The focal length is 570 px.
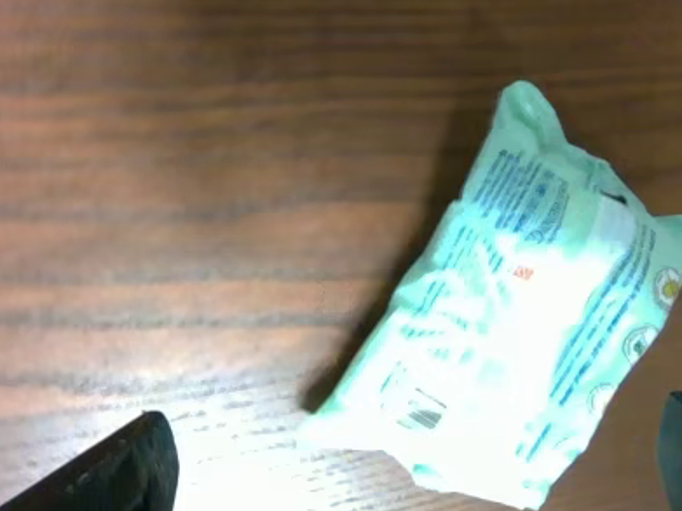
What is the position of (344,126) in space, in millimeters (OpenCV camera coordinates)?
(2, -40, 176)

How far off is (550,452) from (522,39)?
0.13 meters

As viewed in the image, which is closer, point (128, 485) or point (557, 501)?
point (128, 485)

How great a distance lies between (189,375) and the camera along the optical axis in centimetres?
18.2

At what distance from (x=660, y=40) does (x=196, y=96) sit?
15.6cm

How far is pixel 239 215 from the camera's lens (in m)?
0.18

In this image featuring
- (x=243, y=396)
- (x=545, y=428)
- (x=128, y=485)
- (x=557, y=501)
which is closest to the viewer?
(x=128, y=485)

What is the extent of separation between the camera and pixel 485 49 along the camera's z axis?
0.18 metres

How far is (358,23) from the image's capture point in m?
0.17

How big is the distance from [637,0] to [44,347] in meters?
0.22

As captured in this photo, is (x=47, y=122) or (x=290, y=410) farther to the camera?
(x=290, y=410)

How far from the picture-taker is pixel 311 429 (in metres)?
0.18

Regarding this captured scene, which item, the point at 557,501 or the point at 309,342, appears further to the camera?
the point at 557,501

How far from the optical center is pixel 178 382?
0.18 meters

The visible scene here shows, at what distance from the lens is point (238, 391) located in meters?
0.18

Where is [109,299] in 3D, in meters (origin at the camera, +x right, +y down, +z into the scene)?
(-0.068, 0.013, 0.175)

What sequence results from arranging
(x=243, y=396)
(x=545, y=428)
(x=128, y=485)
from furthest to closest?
(x=243, y=396)
(x=545, y=428)
(x=128, y=485)

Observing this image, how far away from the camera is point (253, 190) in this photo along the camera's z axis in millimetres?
175

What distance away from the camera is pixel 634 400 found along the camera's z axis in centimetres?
20.3

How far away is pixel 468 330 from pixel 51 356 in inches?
4.81

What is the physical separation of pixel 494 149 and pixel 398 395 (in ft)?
0.25

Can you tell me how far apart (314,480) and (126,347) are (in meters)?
0.07

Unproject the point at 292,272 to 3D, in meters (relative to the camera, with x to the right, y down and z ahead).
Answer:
(-0.015, 0.005, 0.181)
